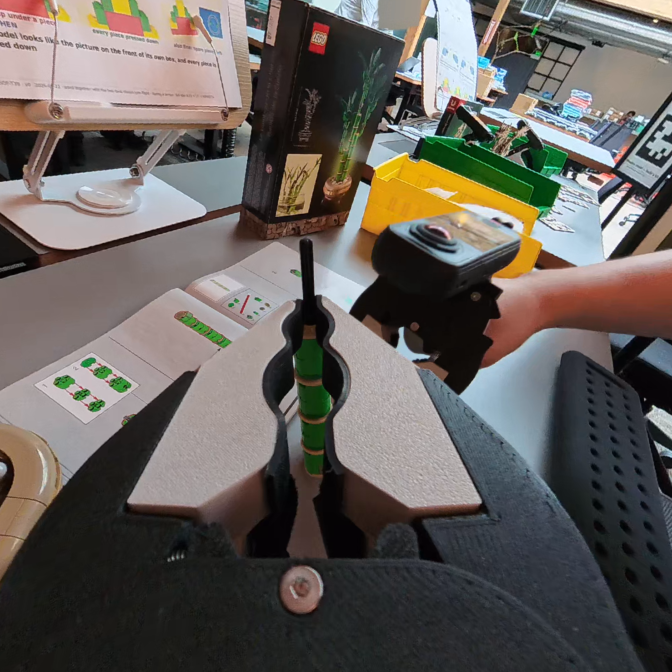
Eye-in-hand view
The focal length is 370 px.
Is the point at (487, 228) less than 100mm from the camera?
No

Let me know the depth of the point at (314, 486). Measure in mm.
Approx. 271mm

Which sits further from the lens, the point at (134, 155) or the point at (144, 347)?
The point at (134, 155)

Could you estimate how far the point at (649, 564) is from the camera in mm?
Approx. 293mm

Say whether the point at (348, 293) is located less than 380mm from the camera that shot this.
No

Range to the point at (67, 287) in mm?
Approx. 335mm

